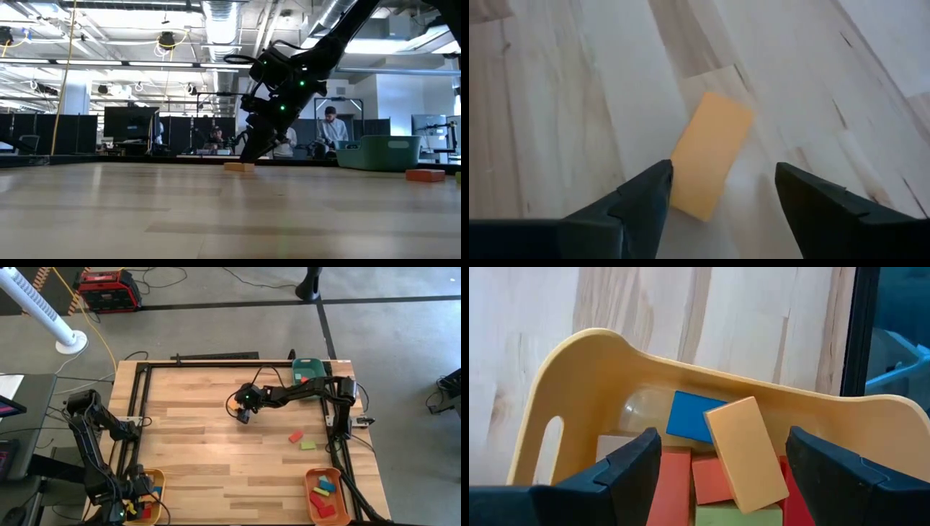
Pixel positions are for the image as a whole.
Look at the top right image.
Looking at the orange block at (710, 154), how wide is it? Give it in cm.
I'd say 3.1 cm.

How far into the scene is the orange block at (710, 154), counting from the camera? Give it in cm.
12.3 cm or so.

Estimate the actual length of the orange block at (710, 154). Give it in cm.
Around 6.5 cm, longest side.

